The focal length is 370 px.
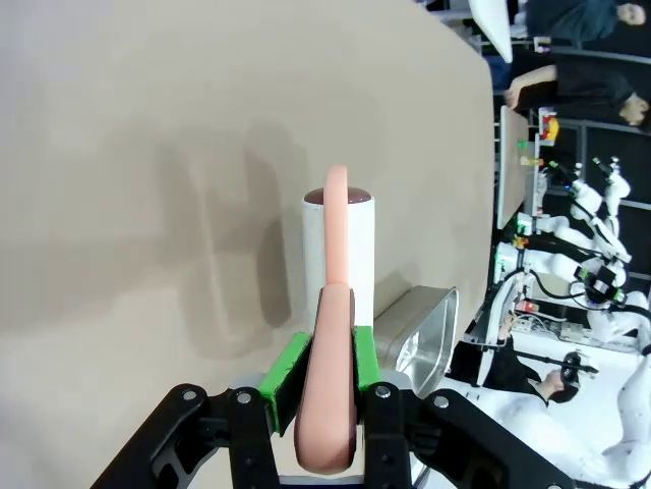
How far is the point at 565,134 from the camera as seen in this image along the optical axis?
3396 mm

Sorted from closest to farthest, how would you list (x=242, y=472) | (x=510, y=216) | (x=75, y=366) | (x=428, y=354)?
(x=242, y=472) < (x=75, y=366) < (x=428, y=354) < (x=510, y=216)

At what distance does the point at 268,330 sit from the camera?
24.8 centimetres

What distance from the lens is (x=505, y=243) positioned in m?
1.78

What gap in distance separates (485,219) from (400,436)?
77.8 cm

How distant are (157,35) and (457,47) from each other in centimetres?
52.0

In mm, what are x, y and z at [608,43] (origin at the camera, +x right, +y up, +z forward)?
(2957, 2151, 2572)

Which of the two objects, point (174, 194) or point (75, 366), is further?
point (174, 194)

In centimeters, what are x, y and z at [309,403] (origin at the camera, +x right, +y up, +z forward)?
(-0.5, -4.7, 10.8)

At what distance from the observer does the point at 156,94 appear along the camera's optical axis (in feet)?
0.52

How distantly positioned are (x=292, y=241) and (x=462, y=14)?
37.20 inches

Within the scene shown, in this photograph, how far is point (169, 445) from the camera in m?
0.08

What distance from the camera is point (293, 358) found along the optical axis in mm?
130

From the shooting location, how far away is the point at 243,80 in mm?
200

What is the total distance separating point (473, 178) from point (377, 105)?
1.289 ft

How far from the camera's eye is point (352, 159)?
305 millimetres

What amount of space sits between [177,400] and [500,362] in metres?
2.35

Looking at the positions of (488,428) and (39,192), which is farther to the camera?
(39,192)

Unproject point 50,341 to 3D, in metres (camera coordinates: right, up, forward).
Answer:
(-0.122, -0.041, 0.129)

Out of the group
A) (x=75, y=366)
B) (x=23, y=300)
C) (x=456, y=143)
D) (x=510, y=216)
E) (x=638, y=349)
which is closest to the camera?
(x=23, y=300)

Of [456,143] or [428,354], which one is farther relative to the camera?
[456,143]

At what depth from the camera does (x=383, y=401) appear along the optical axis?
0.330ft

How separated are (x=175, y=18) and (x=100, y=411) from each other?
204 mm
